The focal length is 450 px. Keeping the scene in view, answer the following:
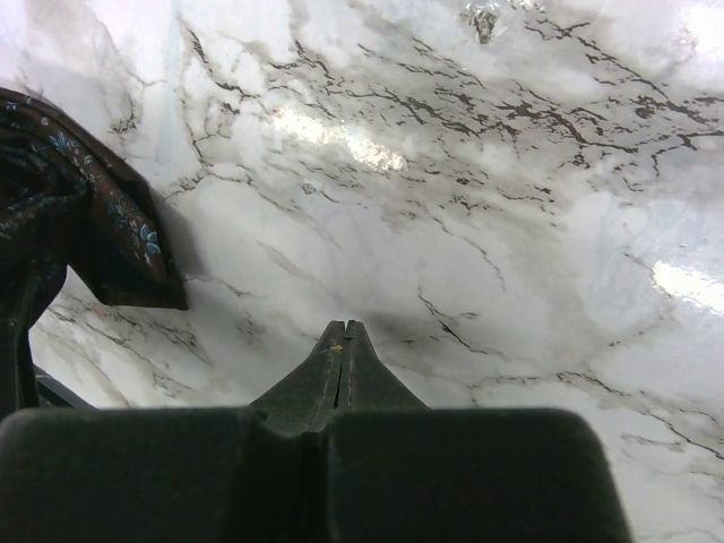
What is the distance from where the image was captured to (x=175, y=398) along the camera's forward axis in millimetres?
240

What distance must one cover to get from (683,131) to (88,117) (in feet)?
0.662

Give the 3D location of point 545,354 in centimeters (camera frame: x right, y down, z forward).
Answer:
(5.5, 2.5, 13.5)

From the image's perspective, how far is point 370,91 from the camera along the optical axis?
12.5 cm

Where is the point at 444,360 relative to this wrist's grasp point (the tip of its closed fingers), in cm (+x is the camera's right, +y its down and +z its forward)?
(3.3, 1.0, 0.3)

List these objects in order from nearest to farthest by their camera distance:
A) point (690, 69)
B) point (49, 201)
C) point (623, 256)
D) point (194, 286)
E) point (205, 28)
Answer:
point (690, 69) < point (623, 256) < point (205, 28) < point (49, 201) < point (194, 286)

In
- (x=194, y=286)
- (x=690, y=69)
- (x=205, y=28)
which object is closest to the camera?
(x=690, y=69)

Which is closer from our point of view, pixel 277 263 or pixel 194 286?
pixel 277 263

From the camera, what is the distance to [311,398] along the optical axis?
0.084 metres

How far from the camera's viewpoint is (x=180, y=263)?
7.50 inches

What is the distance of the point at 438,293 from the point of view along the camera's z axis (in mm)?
142

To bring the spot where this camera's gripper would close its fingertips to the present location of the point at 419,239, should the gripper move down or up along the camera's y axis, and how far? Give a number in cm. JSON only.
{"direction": "up", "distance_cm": 3.0}

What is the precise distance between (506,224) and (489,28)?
50mm

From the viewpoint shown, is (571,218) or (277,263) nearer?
(571,218)

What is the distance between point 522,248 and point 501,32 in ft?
0.182

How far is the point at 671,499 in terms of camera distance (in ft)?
0.449

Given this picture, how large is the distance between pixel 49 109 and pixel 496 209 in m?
0.183

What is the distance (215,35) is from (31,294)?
4.51 inches

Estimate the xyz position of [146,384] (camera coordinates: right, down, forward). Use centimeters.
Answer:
(-12.2, 6.2, 24.6)

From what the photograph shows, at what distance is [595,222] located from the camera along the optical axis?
114mm

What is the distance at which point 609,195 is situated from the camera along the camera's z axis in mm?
110

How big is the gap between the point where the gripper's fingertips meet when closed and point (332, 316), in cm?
1.8

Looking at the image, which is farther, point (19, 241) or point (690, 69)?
point (19, 241)

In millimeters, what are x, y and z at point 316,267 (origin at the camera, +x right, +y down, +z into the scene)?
(-17, -2, 159)

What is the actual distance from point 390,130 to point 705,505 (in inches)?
5.77

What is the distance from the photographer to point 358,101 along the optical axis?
127 mm

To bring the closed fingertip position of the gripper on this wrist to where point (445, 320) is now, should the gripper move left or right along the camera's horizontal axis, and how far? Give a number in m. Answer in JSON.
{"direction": "right", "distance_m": 0.032}
